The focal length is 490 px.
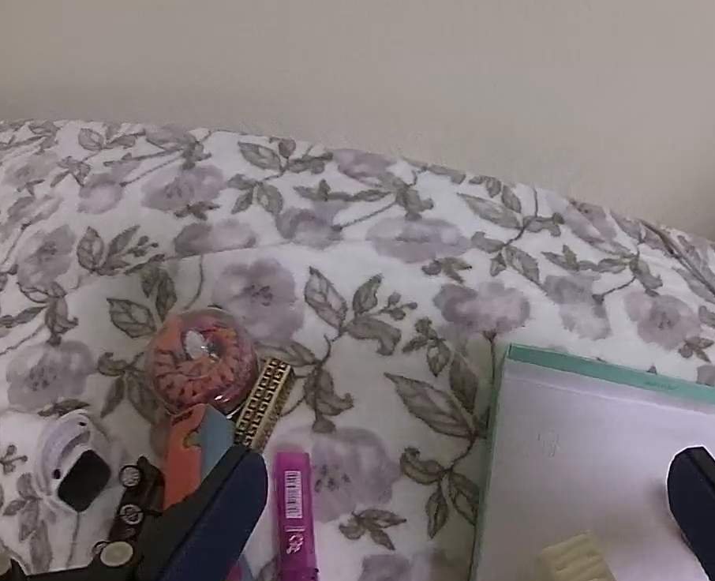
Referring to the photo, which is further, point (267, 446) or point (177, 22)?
point (177, 22)

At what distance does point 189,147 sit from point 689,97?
475 millimetres

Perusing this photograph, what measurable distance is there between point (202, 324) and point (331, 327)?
3.38 inches

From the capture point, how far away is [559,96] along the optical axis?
1.249 ft

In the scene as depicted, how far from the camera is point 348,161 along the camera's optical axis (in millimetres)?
436

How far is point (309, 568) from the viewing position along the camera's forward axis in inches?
8.59

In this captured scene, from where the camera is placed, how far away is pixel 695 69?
321mm

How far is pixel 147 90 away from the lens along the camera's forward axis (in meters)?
0.460

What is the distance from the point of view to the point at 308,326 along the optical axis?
1.057ft

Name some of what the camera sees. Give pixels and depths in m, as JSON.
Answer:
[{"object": "doughnut-patterned ball", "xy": [203, 360], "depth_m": 0.278}, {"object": "teal-edged tray", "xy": [633, 381], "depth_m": 0.278}, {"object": "cream hair clip", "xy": [578, 577], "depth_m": 0.178}, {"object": "flowered cover", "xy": [388, 261], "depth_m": 0.360}, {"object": "purple tube", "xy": [295, 522], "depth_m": 0.233}]

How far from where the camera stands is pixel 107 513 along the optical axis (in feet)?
0.775

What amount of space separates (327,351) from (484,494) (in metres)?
0.135

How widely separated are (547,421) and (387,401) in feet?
0.332

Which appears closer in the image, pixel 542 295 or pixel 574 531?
pixel 574 531

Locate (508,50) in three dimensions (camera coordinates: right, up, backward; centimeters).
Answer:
(11.9, 20.8, -36.5)

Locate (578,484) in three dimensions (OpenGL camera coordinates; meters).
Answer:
(0.128, -0.117, -0.252)

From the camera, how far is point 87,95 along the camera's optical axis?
480 mm
